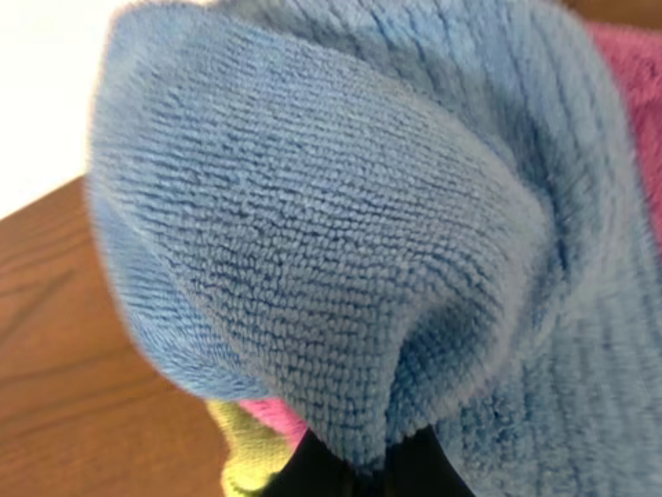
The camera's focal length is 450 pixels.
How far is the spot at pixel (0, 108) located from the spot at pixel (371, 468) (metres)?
Somewhere around 0.321 m.

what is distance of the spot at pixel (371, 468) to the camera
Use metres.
0.069 m, roughly.

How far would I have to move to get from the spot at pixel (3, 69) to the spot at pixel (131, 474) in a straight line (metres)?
Straight line: 0.233 m.

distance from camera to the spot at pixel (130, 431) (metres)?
0.252 m.

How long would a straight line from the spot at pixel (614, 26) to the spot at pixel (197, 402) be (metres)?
Around 0.270 m, point to point.

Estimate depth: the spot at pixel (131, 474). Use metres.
About 0.245 m.

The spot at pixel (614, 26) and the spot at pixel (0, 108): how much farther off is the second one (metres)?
0.095 m behind.

